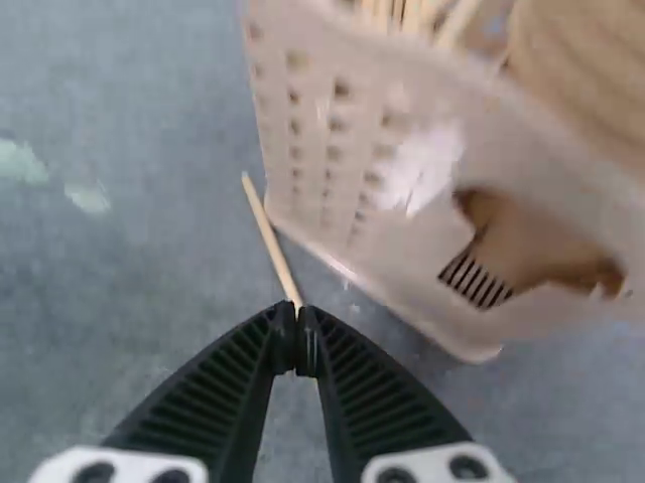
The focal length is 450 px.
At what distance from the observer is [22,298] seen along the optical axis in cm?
22.2

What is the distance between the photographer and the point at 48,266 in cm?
22.9

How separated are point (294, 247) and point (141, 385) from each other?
0.324ft

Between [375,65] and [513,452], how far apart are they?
0.622 feet

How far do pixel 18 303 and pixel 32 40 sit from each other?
17.0 centimetres

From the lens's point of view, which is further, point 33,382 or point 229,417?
point 33,382

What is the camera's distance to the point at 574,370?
0.23 meters

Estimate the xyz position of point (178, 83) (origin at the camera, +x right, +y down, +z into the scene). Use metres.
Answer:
(-0.093, -0.097, 0.278)

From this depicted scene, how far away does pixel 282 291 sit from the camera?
234 millimetres

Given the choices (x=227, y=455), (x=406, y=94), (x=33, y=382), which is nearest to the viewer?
(x=227, y=455)

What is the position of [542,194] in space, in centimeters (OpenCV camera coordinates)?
(5.0, -1.1, 10.8)

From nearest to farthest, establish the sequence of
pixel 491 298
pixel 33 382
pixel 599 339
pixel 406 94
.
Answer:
pixel 406 94
pixel 491 298
pixel 33 382
pixel 599 339

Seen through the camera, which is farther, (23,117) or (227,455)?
(23,117)

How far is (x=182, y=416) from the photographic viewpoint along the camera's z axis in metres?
0.09

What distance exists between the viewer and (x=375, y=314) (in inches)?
9.15

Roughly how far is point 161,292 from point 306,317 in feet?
0.42

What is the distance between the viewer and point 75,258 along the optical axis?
0.23m

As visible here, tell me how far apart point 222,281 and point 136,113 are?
4.61 inches

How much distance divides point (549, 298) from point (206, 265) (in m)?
0.16

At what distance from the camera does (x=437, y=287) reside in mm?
186

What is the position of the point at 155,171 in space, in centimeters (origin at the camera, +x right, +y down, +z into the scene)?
(-9.8, -3.9, 25.4)

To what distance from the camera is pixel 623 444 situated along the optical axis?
0.22 m

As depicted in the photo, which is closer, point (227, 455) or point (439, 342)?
point (227, 455)
